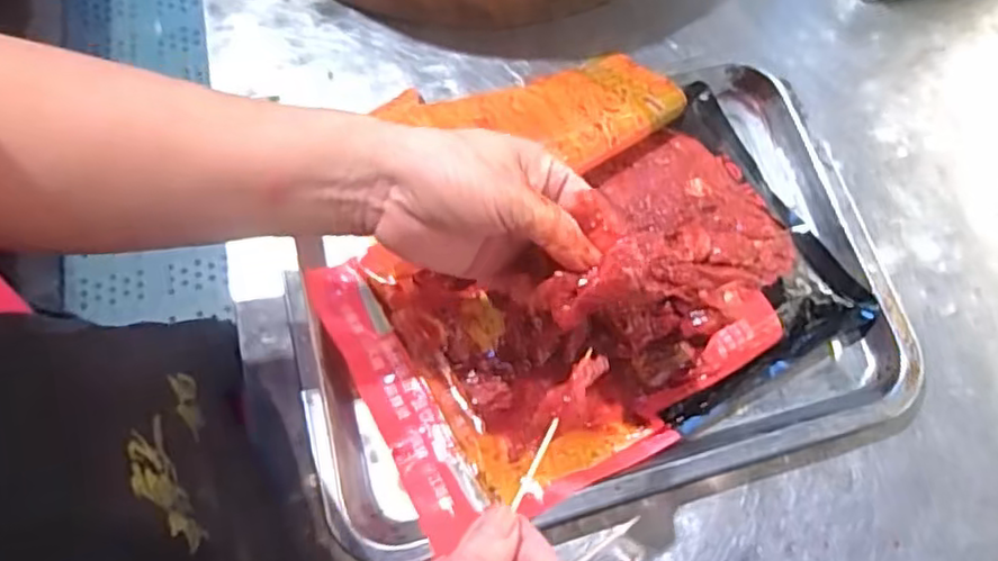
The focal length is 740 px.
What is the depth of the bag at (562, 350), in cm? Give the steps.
Endpoints: (415, 517), (872, 289)
True size: about 31.0 cm
Apparent size = sqrt((872 - 415)^2 + (517 - 289)^2) = 511 px
Depth = focal length * true size / apparent size = 740 * 31.0 / 511 = 44.9 cm
